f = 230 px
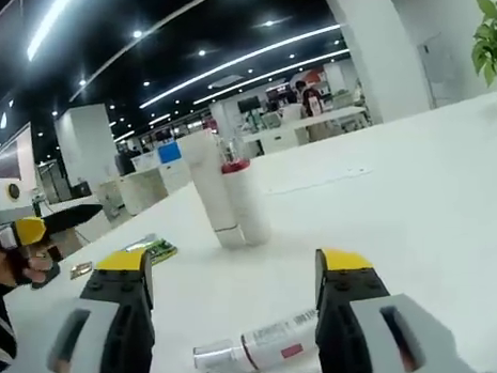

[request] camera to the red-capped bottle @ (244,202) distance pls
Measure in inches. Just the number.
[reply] 12.6
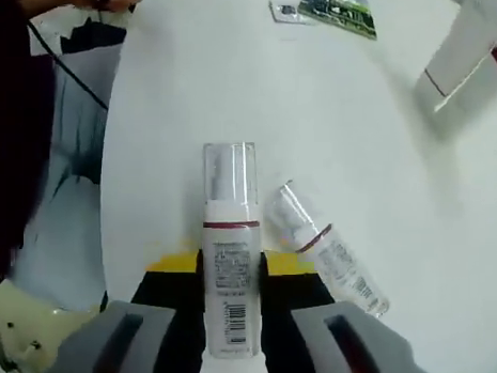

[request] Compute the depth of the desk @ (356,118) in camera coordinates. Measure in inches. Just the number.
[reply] 7.5
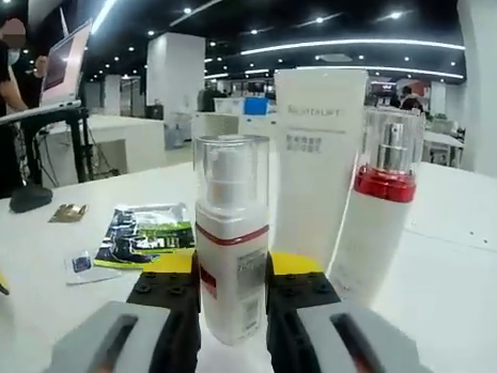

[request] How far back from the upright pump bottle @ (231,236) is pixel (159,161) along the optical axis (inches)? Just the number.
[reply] 74.9
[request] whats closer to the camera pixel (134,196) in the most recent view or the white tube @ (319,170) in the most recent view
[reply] white tube @ (319,170) in the most recent view
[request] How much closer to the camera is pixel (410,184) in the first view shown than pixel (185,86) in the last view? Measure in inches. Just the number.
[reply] 151.6
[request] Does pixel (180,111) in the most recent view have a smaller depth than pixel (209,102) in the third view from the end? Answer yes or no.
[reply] Yes
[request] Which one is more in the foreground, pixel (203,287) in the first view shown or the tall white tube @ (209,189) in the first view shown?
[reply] pixel (203,287) in the first view shown
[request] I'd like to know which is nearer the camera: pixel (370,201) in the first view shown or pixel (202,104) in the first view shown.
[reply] pixel (370,201) in the first view shown
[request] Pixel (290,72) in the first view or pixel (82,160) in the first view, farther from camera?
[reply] pixel (290,72) in the first view
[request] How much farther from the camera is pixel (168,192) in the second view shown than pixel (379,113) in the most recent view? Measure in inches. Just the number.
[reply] 2.6
